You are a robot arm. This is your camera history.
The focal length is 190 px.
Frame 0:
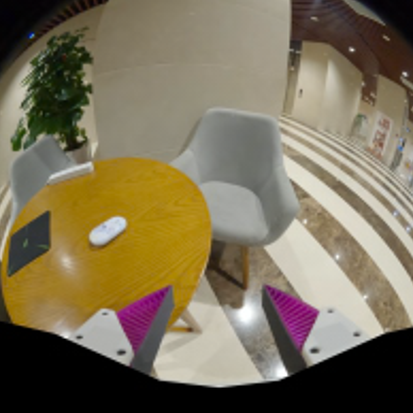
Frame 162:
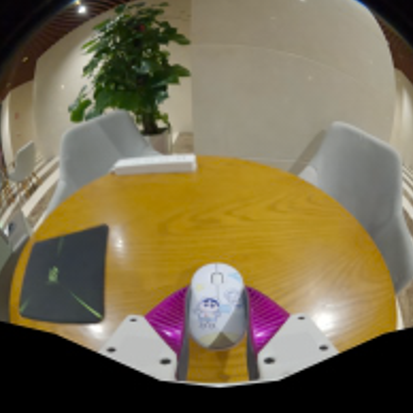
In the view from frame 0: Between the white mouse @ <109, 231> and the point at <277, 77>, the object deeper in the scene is the point at <277, 77>.
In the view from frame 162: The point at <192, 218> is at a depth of 34.1 cm.
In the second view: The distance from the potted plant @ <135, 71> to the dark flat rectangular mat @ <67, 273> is 139.5 cm.
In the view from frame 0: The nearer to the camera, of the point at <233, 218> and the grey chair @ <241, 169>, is the point at <233, 218>.
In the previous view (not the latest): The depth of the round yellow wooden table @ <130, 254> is 37.4 cm.
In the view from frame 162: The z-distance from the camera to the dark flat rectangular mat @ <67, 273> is 23.8 cm.
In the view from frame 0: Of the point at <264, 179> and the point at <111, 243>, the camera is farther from the point at <264, 179>.
